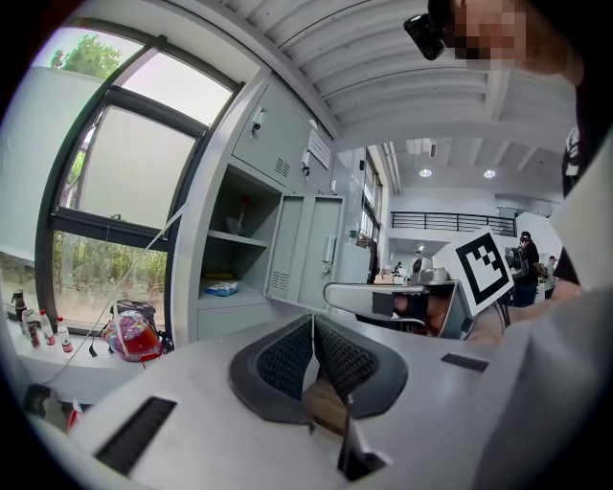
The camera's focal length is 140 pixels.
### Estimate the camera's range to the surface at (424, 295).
The surface at (424, 295) sits about 10.4cm away.

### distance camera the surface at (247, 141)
The surface at (247, 141) sits about 41.1cm away.

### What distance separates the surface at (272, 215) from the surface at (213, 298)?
About 39.5cm apart.

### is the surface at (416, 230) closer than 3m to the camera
No

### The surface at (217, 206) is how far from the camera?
About 69.0cm.

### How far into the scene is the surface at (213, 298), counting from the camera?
The surface at (213, 298) sits about 38.9cm away.

